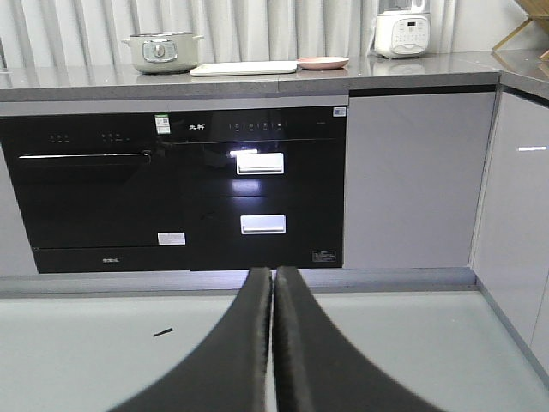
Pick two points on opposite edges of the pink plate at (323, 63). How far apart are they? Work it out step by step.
True size ~ 17.1 cm
Endpoints: (298, 63), (346, 63)
Apparent size = 346 - 298 = 48 px
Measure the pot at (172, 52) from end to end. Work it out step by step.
True size ~ 23.3 cm
Endpoints: (131, 54), (196, 51)
Apparent size = sqrt((196 - 131)**2 + (54 - 51)**2) = 65 px
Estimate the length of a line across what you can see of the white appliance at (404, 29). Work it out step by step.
True size ~ 20.9 cm
Endpoints: (376, 29), (429, 29)
Apparent size = 429 - 376 = 53 px
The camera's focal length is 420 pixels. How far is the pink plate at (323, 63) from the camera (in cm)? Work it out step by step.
Distance = focal length * true size / apparent size = 420 * 17.1 / 48 = 149.6 cm
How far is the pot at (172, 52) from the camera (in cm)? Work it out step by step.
Distance = focal length * true size / apparent size = 420 * 23.3 / 65 = 150.6 cm
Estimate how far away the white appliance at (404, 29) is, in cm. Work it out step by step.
Distance = focal length * true size / apparent size = 420 * 20.9 / 53 = 165.6 cm
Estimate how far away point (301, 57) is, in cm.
194.4
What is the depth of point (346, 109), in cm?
138.5
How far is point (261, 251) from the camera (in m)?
1.607
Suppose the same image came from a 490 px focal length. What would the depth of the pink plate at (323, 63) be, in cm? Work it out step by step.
Distance = focal length * true size / apparent size = 490 * 17.1 / 48 = 174.6 cm
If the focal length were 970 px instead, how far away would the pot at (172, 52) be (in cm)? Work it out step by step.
Distance = focal length * true size / apparent size = 970 * 23.3 / 65 = 347.7 cm
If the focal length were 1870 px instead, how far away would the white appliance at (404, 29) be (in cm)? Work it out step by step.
Distance = focal length * true size / apparent size = 1870 * 20.9 / 53 = 737.4 cm
